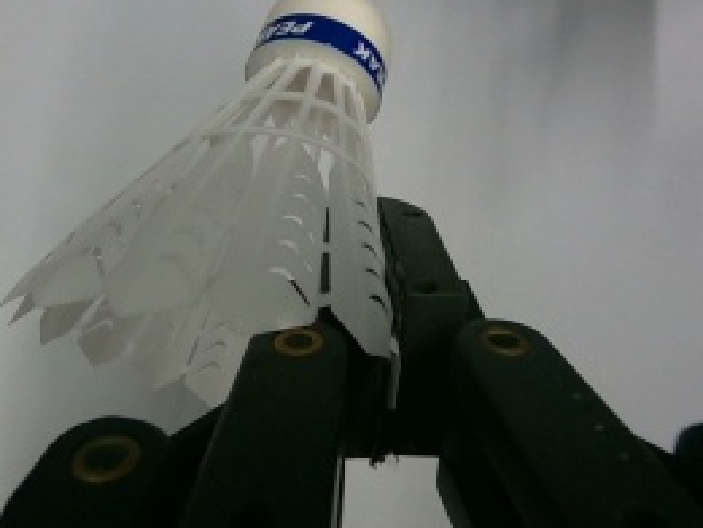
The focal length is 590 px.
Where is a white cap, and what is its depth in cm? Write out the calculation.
Pixel: (327, 25)
Edge pixels: (268, 20), (387, 63)
Size in the image = √((387 - 268)² + (63 - 20)²) = 127 px
Actual size ≈ 2.0 cm
Distance from the camera = focal length · actual size / size in the image = 590 · 2.0 / 127 = 9.3 cm
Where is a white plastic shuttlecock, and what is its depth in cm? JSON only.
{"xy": [268, 262], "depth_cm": 8.2}
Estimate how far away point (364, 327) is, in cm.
8.1
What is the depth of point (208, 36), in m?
0.237
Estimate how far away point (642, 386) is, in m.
0.208
